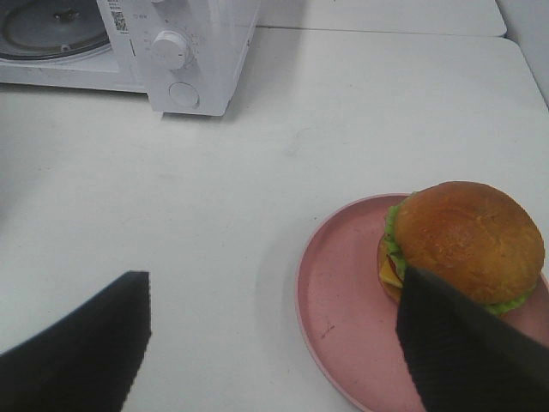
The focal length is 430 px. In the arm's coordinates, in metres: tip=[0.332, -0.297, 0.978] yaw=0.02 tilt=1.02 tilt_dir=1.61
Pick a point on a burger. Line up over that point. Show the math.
Burger: at (467, 235)
Where the gripper would land: below the picture
Offset right in the picture ≈ 0.136 m
Offset up in the picture ≈ 0.111 m
Picture right, in the arm's axes = (cos(yaw), sin(yaw)) = (cos(0.02), sin(0.02)) = (1.000, 0.020)
Picture up, in the arm's axes = (-sin(yaw), cos(yaw)) = (-0.020, 1.000)
Move = offset right * picture right + offset up * picture up = 0.136 * (1.000, 0.020) + 0.111 * (-0.020, 1.000) = (0.134, 0.114) m
Goal = tip + move = (0.332, -0.297) + (0.134, 0.114) = (0.466, -0.183) m
Length of the move = sqrt(0.134^2 + 0.114^2) = 0.176 m
Lined up before the move (within 0.02 m)? 0.176 >= 0.02, so no
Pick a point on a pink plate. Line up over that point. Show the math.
Pink plate: at (342, 292)
Where the gripper would land: below the picture
Offset right in the picture ≈ 0.059 m
Offset up in the picture ≈ 0.113 m
Picture right, in the arm's axes = (cos(yaw), sin(yaw)) = (cos(0.02), sin(0.02)) = (1.000, 0.020)
Picture up, in the arm's axes = (-sin(yaw), cos(yaw)) = (-0.020, 1.000)
Move = offset right * picture right + offset up * picture up = 0.059 * (1.000, 0.020) + 0.113 * (-0.020, 1.000) = (0.057, 0.114) m
Goal = tip + move = (0.332, -0.297) + (0.057, 0.114) = (0.389, -0.183) m
Length of the move = sqrt(0.057^2 + 0.114^2) = 0.127 m
Lined up before the move (within 0.02 m)? 0.127 >= 0.02, so no
